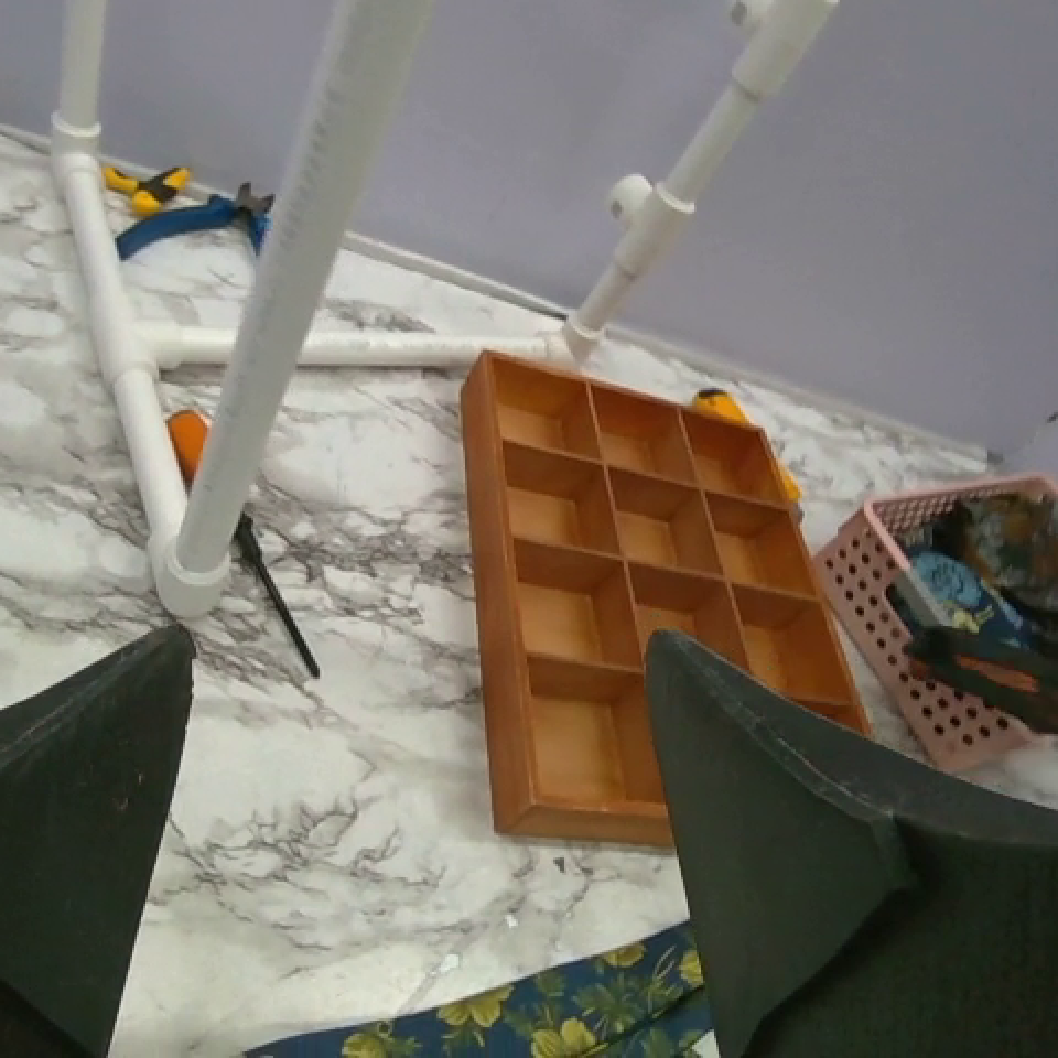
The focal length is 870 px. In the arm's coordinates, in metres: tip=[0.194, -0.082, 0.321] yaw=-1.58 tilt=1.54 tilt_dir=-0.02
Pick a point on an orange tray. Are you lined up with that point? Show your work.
Orange tray: at (490, 642)
Going straight down, the gripper lands at: (181, 992)
Error right in the picture ≈ 0.147 m
Error up in the picture ≈ 0.204 m
Picture right, in the arm's axes = (cos(yaw), sin(yaw)) = (cos(-1.58), sin(-1.58)) = (-0.009, -1.000)
Picture up, in the arm's axes = (-sin(yaw), cos(yaw)) = (1.000, -0.009)
Move = error right · picture right + error up · picture up = 0.147 · (-0.009, -1.000) + 0.204 · (1.000, -0.009) = (0.203, -0.149) m
Target = tip + move = (0.194, -0.082) + (0.203, -0.149) = (0.397, -0.231) m
Length of the move = √(0.203² + (-0.149)²) = 0.252 m
Lined up (within 0.02 m)? 0.252 ≥ 0.02, so no
